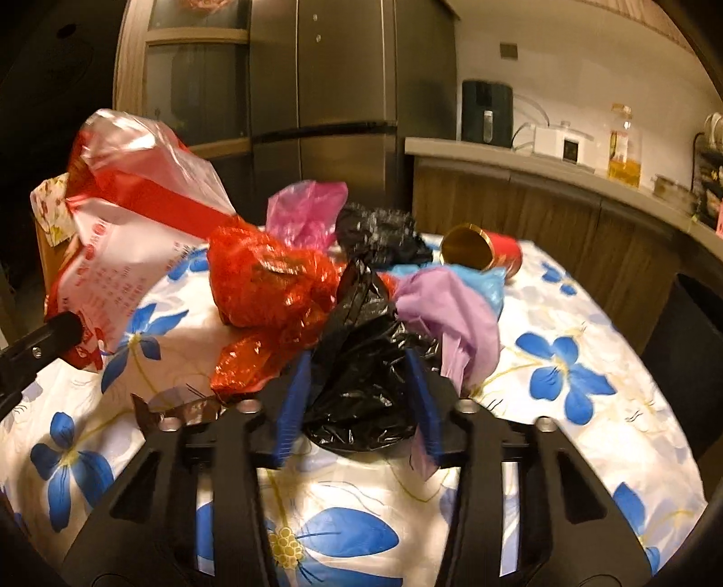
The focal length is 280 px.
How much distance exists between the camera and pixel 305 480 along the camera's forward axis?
112 mm

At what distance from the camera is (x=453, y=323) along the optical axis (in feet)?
0.436

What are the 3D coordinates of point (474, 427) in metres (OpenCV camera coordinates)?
(0.032, 0.039, 0.065)

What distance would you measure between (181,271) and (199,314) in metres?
0.119

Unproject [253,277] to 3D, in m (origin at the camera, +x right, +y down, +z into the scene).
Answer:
(-0.056, -0.006, 0.140)

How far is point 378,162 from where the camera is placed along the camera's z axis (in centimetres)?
76.5

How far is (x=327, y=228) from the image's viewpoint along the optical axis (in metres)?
0.319

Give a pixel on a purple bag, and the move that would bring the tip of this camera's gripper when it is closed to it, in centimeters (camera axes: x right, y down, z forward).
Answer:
[452, 316], offset (4.7, -2.2, 0.5)

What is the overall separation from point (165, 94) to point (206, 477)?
130.4 cm

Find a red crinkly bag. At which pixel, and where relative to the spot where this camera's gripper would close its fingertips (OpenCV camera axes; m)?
[266, 284], offset (-0.049, -0.038, 0.011)

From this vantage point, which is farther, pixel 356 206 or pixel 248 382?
pixel 356 206

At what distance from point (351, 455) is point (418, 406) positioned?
0.065 meters

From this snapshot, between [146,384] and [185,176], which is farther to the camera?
[146,384]

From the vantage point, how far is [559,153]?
677 millimetres

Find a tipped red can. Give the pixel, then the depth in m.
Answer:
(483, 253), 0.264 m

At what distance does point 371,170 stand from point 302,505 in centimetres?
83.3

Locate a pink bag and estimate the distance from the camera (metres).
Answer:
(307, 212), 0.299 metres

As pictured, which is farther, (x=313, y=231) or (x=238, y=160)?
(x=238, y=160)

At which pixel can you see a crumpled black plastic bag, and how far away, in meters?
(361, 361), 0.124 meters

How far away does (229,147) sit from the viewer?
103.2 centimetres

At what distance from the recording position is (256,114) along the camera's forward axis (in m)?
0.965

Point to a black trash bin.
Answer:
(691, 361)

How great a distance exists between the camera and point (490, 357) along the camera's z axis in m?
0.140
